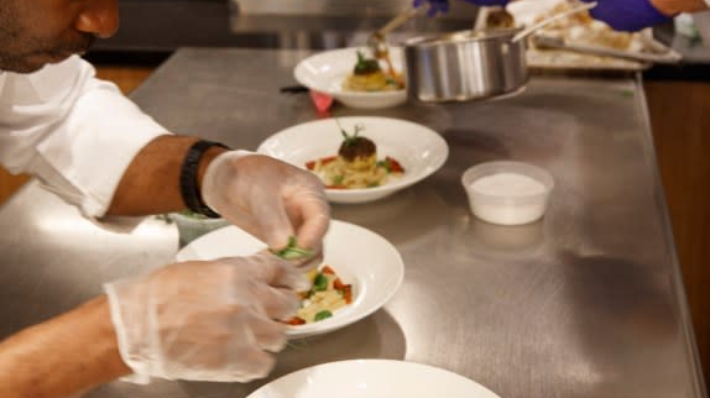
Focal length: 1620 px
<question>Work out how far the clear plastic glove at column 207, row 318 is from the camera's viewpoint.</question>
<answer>Roughly 1.35 meters.</answer>
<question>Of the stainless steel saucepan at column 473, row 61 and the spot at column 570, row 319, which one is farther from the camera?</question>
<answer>The stainless steel saucepan at column 473, row 61, it's more distant.</answer>
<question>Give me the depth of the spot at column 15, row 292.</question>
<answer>1.76 meters, roughly.</answer>
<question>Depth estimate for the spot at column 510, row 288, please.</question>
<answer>It's about 1.73 meters away.</answer>
